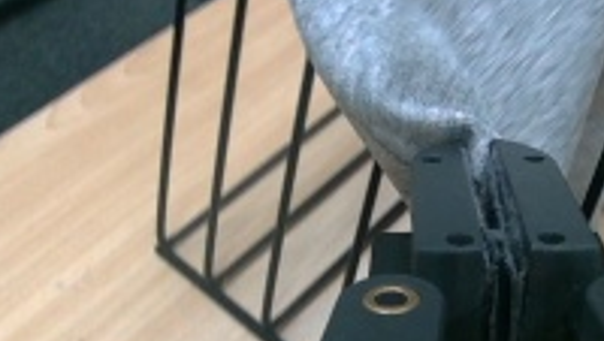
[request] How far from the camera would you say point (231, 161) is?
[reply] 31.5 centimeters.
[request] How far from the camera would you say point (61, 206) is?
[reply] 31.5 centimeters.
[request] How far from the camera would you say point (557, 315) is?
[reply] 8.1 centimeters.
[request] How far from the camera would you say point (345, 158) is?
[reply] 30.1 centimeters.
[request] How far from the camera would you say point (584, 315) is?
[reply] 7.1 centimeters.
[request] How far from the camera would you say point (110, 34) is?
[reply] 159.5 centimeters.
